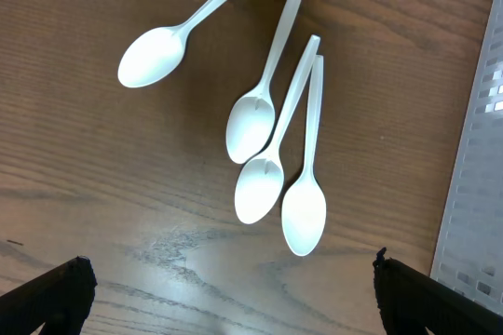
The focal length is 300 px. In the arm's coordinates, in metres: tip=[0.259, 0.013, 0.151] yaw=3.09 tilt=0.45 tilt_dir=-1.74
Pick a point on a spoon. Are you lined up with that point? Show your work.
Spoon: pixel (261, 178)
Going straight down, the gripper lands at: (219, 205)
Gap right in the image: about 0.035 m
Gap up in the image: about 0.024 m
Image right, in the arm's axes = (cos(yaw), sin(yaw)) = (cos(3.09), sin(3.09)) = (-0.999, 0.052)
Image up, in the arm's axes = (-sin(yaw), cos(yaw)) = (-0.052, -0.999)
Move = gap right * image right + gap up * image up = 0.035 * (-0.999, 0.052) + 0.024 * (-0.052, -0.999) = (-0.036, -0.022) m
Goal = tip + move = (0.259, 0.013) + (-0.036, -0.022) = (0.223, -0.009) m
Distance to move = sqrt((-0.036)^2 + (-0.022)^2) = 0.042 m
Lined up (within 0.02 m)? 0.042 >= 0.02, so no
